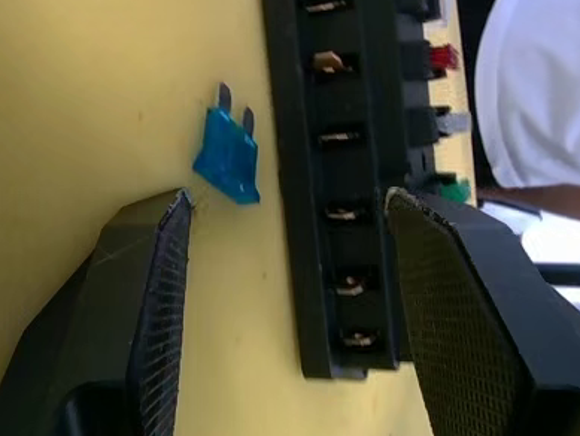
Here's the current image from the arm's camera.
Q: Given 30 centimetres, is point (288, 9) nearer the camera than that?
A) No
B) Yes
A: B
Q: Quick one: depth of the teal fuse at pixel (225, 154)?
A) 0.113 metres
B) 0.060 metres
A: A
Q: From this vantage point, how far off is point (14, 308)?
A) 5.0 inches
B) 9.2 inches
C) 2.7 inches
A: C
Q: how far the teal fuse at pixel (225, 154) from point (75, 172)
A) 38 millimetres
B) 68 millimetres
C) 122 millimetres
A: A
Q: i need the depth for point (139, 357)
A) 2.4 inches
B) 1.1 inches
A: A
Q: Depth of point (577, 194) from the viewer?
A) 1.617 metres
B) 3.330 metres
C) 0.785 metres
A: C
